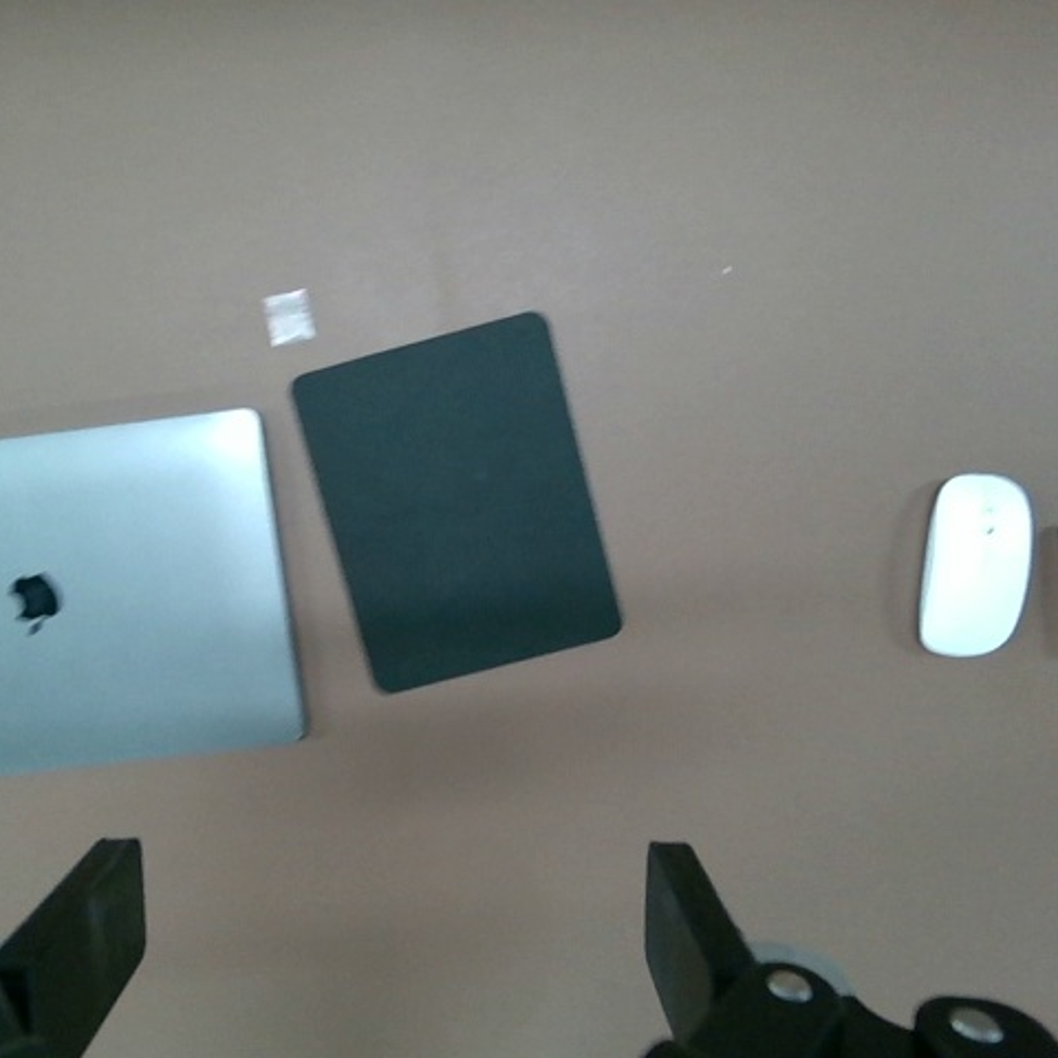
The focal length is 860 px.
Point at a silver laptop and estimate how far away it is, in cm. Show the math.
Pixel: (54, 600)
Edges: (18, 439), (59, 765)
Span in the image = sqrt((59 - 18)^2 + (765 - 439)^2) = 329 px
True span ≈ 20.8 cm
Depth = focal length * true span / span in the image = 860 * 20.8 / 329 = 54.4 cm
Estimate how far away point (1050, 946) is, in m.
0.565
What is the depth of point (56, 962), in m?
0.118
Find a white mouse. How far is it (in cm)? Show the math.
Pixel: (984, 527)
Edges: (968, 655), (986, 475)
Span in the image = sqrt((986 - 968)^2 + (655 - 475)^2) = 181 px
True span ≈ 11.1 cm
Depth = focal length * true span / span in the image = 860 * 11.1 / 181 = 52.7 cm
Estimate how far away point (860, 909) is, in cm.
56.4
